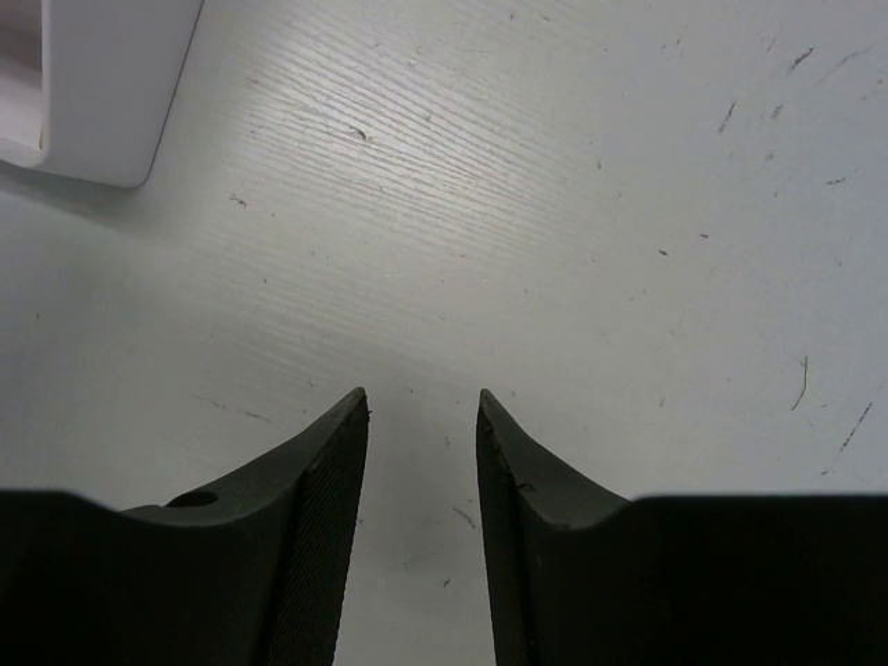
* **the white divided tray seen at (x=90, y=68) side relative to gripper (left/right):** left
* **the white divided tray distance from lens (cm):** 17
